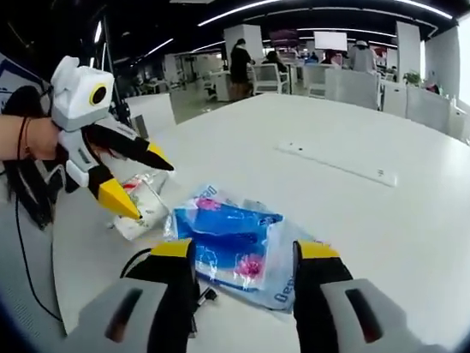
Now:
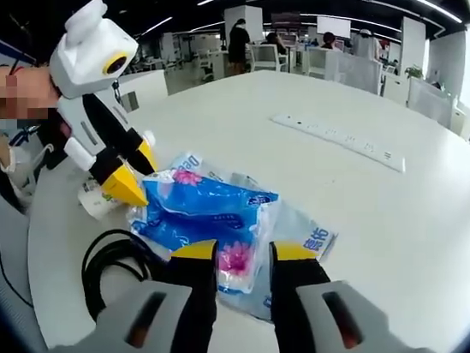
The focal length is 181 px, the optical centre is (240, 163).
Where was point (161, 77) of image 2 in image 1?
[167, 102]
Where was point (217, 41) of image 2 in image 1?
[219, 61]
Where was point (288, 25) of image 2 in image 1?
[286, 42]
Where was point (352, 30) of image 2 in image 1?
[348, 40]
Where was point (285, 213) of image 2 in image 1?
[289, 231]
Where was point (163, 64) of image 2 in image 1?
[167, 85]
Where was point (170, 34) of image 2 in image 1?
[172, 55]
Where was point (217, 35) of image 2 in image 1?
[219, 55]
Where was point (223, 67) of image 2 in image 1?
[226, 87]
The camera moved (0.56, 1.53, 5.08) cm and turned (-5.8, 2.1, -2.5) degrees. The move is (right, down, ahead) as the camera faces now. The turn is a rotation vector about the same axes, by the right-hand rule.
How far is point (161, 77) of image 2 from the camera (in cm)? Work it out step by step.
Same point in image 1: (167, 102)
Lens distortion: too large to triangulate
Estimated depth ≈ 170.3 cm
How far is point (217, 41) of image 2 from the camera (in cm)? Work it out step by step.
Same point in image 1: (219, 61)
Lens distortion: too large to triangulate
Estimated depth ≈ 470.5 cm
